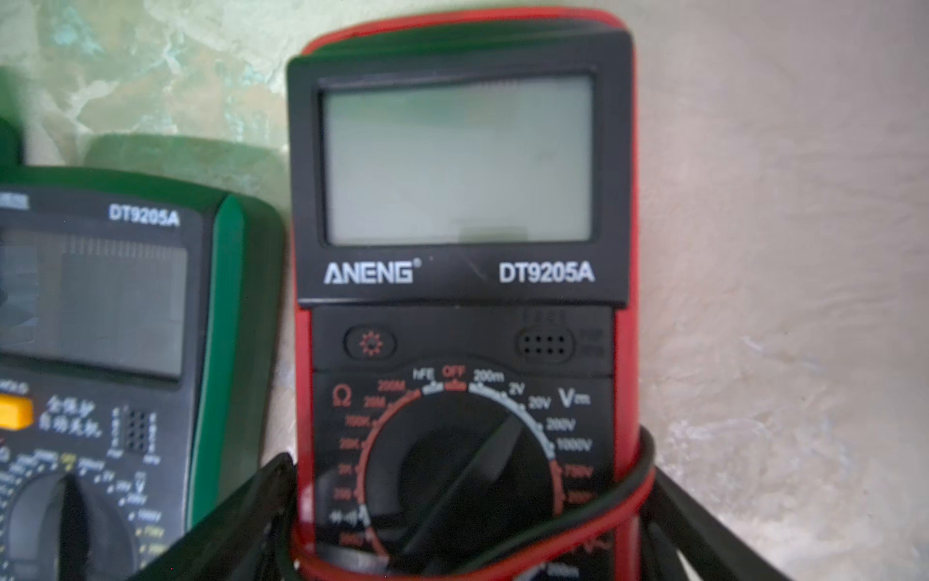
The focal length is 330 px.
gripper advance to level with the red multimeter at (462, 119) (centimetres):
1.8
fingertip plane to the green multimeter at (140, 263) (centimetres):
2.3
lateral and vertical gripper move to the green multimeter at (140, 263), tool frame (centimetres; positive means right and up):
-9.1, 5.3
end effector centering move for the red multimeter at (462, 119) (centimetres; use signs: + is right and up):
0.0, 8.7
